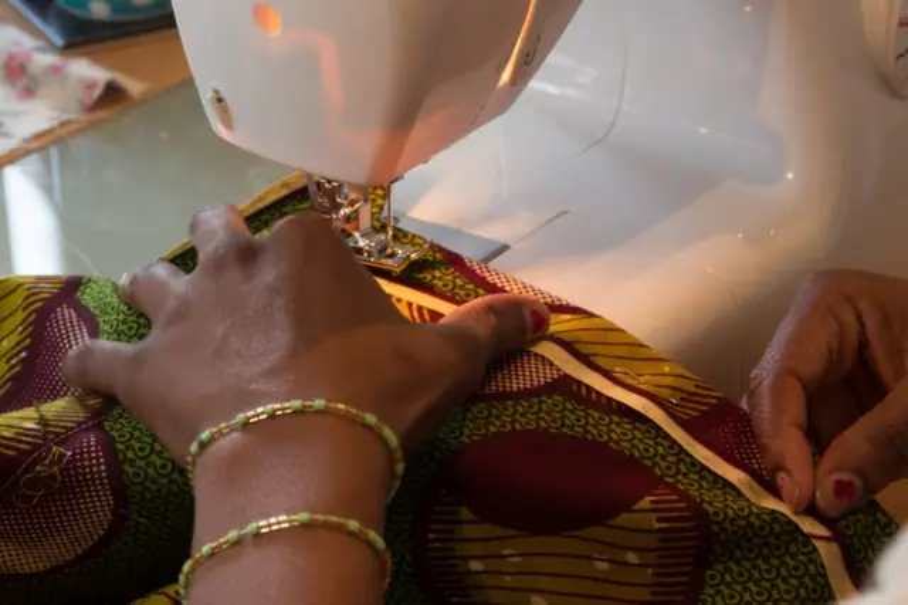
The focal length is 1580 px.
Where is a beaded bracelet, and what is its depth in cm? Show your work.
Location: (302, 408)
Edges: (203, 431), (396, 436)
Span in pixels = √((396 − 203)² + (436 − 431)²) = 193 px
Physical span ≈ 5.4 cm
Depth = focal length × physical span ÷ span in pixels = 1580 × 5.4 ÷ 193 = 44.2 cm
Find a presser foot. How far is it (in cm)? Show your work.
Location: (362, 225)
Edges: (308, 175), (407, 264)
Span in pixels = √((407 − 308)² + (264 − 175)²) = 133 px
Physical span ≈ 4.8 cm
Depth = focal length × physical span ÷ span in pixels = 1580 × 4.8 ÷ 133 = 57.0 cm
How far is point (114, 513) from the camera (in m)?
0.457
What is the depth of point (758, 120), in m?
0.634
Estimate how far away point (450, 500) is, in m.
0.469
